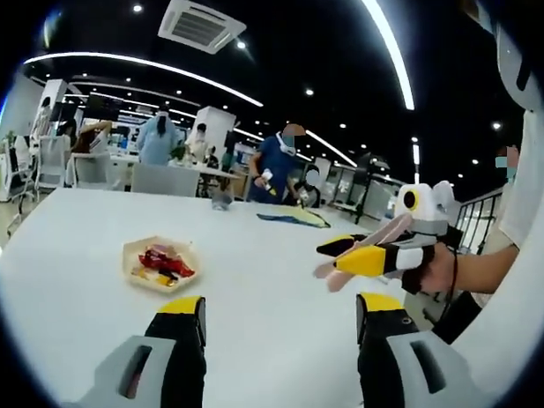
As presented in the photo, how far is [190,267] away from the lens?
0.415m

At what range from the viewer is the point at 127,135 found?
4.737m

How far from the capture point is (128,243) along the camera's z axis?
360mm

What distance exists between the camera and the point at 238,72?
3.213 m

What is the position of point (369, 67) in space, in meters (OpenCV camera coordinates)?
(1.454, -2.091, 1.973)

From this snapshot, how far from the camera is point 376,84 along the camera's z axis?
230.7 centimetres

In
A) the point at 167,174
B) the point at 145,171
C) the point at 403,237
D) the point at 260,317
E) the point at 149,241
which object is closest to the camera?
the point at 403,237

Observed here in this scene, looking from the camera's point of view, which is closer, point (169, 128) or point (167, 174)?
point (167, 174)

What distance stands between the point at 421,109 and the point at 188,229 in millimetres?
3829

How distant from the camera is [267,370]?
0.676 feet

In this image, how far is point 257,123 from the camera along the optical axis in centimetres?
583.3

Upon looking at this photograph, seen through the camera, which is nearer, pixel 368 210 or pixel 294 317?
pixel 294 317

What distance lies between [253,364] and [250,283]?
0.789 ft

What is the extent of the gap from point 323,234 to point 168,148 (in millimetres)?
2146

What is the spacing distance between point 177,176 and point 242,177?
11.694 feet

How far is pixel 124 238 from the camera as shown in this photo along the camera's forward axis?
42.5cm

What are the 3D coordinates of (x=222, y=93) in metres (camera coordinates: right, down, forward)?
(-1.429, -3.165, 4.569)

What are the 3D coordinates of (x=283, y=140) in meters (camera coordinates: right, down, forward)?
(0.101, -0.571, 1.615)

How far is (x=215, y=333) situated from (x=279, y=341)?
0.383ft

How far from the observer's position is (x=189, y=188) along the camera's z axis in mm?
1236

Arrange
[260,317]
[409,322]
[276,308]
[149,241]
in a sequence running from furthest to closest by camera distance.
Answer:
1. [149,241]
2. [276,308]
3. [260,317]
4. [409,322]

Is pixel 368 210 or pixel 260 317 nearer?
pixel 260 317

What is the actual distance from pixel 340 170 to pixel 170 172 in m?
5.634
